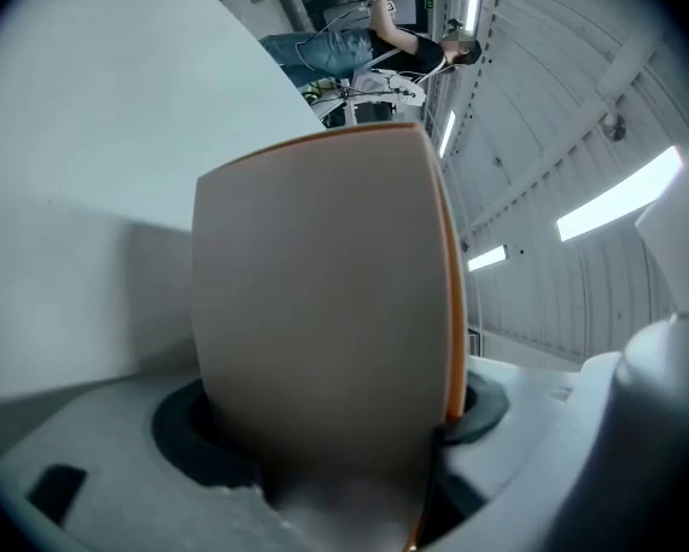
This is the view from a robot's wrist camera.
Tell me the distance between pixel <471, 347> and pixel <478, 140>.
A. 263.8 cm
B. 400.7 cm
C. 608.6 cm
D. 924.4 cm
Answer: B
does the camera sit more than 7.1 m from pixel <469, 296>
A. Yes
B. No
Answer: B
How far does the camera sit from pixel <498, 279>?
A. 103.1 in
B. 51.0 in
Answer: A
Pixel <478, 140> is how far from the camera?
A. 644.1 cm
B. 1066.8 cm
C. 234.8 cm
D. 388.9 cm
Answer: C
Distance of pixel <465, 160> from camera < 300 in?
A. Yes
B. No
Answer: A
